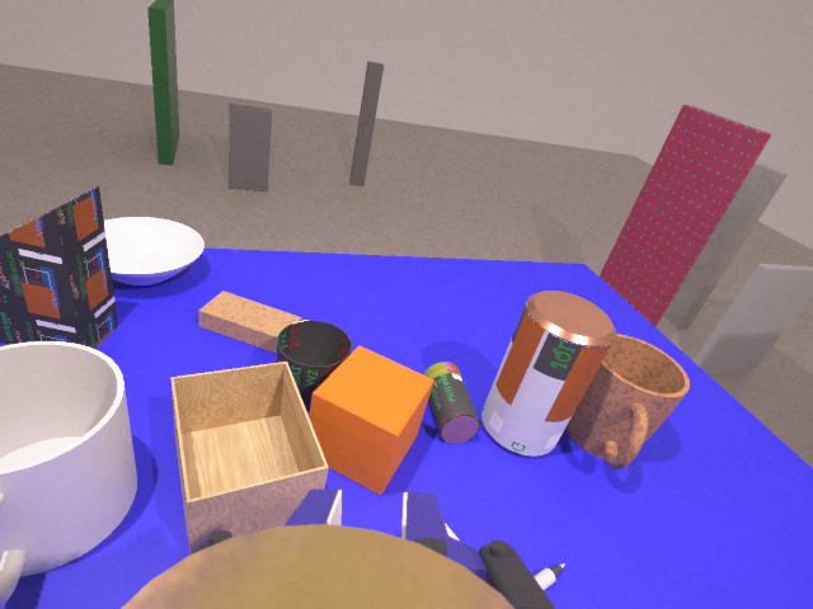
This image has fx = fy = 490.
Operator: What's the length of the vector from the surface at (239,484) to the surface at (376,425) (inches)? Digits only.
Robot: 3.9
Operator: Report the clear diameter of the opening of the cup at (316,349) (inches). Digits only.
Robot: 2.1
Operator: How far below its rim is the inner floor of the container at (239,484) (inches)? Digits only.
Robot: 2.1
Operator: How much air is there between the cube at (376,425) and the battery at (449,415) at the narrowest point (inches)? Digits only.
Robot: 0.6
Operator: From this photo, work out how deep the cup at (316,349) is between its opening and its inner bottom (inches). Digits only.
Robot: 2.0
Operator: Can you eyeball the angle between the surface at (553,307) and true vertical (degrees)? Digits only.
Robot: 90
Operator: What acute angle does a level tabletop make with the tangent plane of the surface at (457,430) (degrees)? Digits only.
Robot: 90
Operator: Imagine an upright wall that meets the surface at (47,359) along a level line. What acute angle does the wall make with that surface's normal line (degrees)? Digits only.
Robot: 90
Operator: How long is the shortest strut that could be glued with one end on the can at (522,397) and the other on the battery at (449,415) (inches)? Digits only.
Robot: 0.5
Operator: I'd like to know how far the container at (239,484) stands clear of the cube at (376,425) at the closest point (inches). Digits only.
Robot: 0.2
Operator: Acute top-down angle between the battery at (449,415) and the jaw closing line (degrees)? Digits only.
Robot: 77
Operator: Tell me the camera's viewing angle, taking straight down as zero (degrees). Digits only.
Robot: 58
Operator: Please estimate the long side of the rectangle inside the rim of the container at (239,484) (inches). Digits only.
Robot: 3.6
